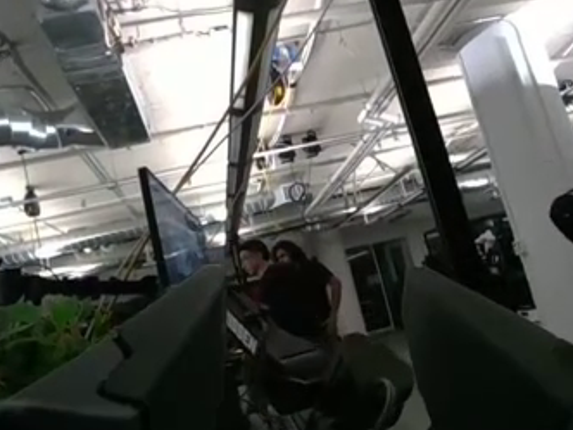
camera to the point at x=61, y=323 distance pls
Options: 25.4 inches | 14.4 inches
25.4 inches
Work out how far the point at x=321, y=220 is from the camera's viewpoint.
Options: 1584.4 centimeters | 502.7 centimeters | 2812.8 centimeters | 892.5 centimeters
502.7 centimeters
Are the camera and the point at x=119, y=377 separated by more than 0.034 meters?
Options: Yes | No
Yes
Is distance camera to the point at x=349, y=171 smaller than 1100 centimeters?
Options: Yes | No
Yes
